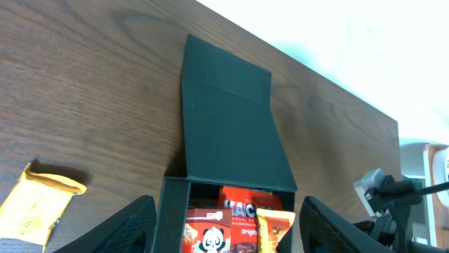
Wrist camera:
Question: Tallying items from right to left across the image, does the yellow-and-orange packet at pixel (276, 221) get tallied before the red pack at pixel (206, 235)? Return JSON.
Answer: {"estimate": "yes"}

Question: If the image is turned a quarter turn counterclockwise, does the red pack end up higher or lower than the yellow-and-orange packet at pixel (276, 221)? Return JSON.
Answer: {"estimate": "lower"}

